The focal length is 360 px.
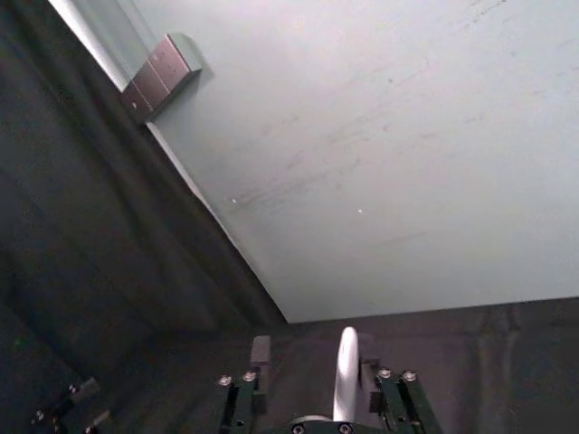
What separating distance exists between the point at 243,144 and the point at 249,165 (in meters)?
0.052

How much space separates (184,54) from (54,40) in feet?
1.104

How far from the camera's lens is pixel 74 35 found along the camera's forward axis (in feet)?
2.702

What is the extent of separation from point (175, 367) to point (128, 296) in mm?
304

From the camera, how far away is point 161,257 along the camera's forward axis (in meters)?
0.933

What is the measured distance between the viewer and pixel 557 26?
467mm

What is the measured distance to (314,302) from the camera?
3.377 feet

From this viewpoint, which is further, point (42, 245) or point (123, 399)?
point (42, 245)

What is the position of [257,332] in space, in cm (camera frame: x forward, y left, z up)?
(60.4, 5.4, -19.5)

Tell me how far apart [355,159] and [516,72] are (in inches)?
11.69

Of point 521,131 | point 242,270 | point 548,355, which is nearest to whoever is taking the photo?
point 548,355

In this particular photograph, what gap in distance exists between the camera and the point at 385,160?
68.4 centimetres

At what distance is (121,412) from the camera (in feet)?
2.050

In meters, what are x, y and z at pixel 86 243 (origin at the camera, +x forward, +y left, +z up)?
(0.830, 0.475, -0.061)

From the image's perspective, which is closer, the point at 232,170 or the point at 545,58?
the point at 545,58

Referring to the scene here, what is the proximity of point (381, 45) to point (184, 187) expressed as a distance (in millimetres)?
604

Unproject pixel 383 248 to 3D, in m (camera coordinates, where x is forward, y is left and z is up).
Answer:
(0.807, -0.213, -0.069)

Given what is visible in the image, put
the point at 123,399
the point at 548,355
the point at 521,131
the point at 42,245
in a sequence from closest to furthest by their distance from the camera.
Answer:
the point at 548,355
the point at 521,131
the point at 123,399
the point at 42,245

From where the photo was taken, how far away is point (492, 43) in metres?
0.508

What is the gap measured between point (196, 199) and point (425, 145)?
1.977 ft

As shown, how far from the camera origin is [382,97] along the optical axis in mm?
620

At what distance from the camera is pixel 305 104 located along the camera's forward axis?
69.3 centimetres

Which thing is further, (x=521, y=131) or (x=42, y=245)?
(x=42, y=245)
